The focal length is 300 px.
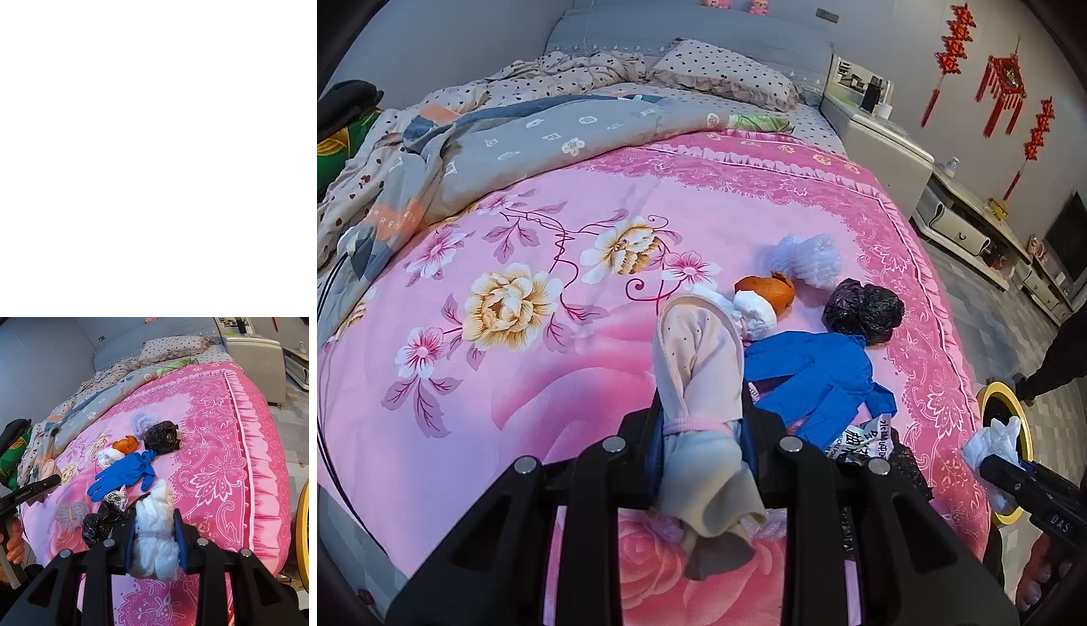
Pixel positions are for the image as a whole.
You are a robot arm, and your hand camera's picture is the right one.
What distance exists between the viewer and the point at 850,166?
613 mm

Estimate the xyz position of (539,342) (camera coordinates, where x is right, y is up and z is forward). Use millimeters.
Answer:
(-139, -25, 224)

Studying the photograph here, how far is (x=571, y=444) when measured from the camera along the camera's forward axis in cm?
17.4

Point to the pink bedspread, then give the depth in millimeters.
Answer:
(510, 385), 189 millimeters

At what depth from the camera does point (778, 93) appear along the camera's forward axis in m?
1.141

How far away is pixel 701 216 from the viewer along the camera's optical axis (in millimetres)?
377

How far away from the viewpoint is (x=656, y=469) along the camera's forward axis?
76mm

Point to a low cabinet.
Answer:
(967, 226)

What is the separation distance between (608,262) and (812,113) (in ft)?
5.051

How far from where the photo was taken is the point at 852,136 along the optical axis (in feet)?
3.059

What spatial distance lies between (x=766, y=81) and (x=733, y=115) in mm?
832

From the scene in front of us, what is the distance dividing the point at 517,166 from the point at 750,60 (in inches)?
63.12

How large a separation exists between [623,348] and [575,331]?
0.047 metres

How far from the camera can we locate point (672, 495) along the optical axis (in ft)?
0.229

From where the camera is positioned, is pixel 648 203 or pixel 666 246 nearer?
pixel 666 246

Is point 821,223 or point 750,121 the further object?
point 750,121

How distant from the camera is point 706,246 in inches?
13.41

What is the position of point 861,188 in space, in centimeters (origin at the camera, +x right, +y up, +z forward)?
(33.9, 26.6, 52.7)

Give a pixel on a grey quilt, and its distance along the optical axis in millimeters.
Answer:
(510,140), 438 millimeters

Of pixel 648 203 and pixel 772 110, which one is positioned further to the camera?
pixel 772 110
